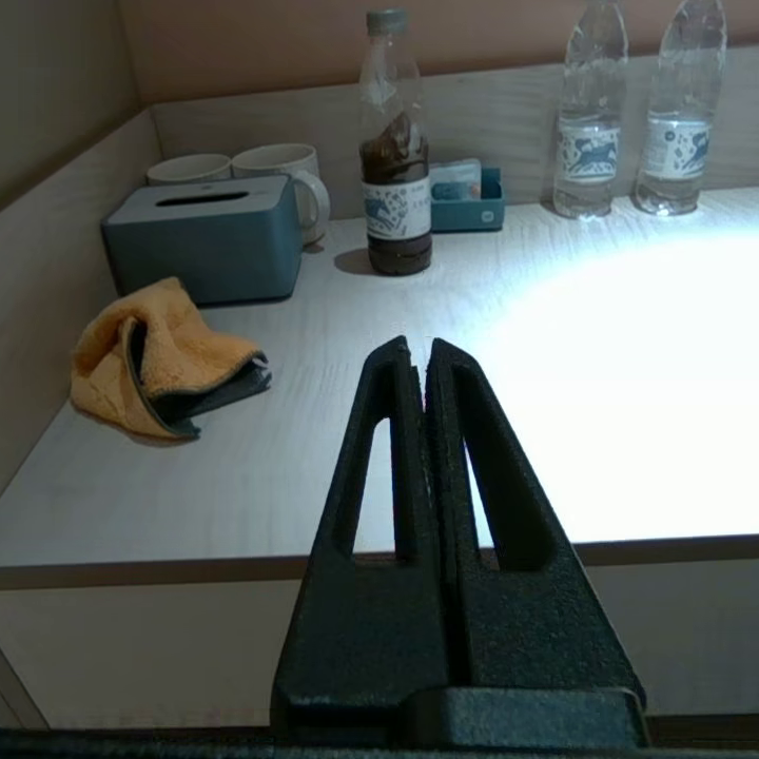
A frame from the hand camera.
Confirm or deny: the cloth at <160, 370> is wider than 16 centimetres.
No.
